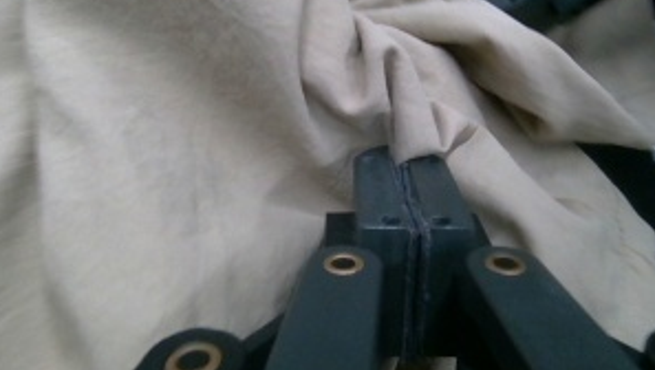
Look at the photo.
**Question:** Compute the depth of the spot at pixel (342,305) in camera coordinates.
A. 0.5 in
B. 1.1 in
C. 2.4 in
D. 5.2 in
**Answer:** C.

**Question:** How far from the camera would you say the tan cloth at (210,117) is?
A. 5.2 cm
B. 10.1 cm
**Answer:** B.

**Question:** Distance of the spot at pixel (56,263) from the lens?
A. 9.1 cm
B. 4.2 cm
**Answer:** A.

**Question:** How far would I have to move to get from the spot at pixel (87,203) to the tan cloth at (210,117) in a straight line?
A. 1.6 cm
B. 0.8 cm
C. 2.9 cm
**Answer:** C.

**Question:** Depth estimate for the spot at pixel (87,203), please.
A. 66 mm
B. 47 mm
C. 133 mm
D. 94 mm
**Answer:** D.

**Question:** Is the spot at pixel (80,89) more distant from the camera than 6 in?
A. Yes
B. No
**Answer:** B.

